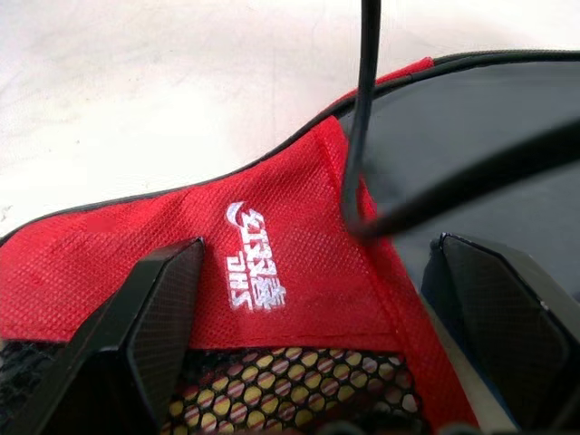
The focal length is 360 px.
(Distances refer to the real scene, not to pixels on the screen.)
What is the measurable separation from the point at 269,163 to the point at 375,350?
6.4 centimetres

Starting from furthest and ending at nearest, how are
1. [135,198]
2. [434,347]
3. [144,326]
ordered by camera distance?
[135,198] > [434,347] > [144,326]

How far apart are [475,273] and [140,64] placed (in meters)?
0.159

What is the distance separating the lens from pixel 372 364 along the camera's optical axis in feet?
0.291

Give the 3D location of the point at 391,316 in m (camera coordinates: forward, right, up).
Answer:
(0.093, 0.028, -0.026)

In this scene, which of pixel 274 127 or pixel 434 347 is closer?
pixel 434 347

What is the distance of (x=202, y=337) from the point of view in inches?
3.55

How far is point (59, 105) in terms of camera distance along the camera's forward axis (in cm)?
14.9

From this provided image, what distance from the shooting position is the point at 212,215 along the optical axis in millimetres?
109

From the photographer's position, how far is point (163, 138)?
0.139 metres

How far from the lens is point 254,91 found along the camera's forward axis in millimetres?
154

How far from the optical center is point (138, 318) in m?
0.063

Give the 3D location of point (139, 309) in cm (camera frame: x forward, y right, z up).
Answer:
(6.4, -2.6, -1.7)

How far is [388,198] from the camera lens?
11.4 cm

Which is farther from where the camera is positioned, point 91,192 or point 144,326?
point 91,192

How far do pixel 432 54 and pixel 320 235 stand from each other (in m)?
0.115

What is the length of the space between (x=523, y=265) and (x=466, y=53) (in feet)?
0.388

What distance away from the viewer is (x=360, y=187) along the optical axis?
112 mm

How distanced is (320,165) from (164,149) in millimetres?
61

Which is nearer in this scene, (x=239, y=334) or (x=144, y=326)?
(x=144, y=326)

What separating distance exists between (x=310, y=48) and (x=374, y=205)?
0.317ft

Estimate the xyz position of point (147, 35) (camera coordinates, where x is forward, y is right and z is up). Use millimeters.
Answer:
(172, -67, 88)

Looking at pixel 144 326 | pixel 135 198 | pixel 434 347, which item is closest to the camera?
pixel 144 326
